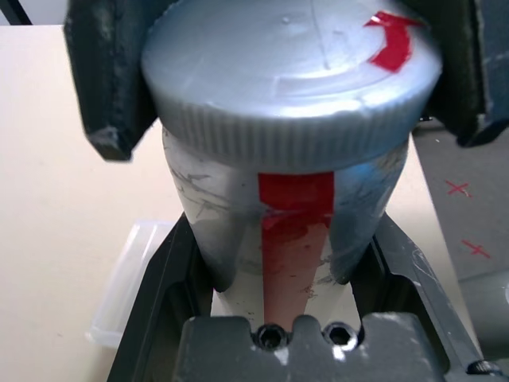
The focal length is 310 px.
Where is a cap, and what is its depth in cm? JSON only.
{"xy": [281, 85], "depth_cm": 5.0}
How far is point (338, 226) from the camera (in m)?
0.068
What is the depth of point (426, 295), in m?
0.074
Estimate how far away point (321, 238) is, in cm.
6.9
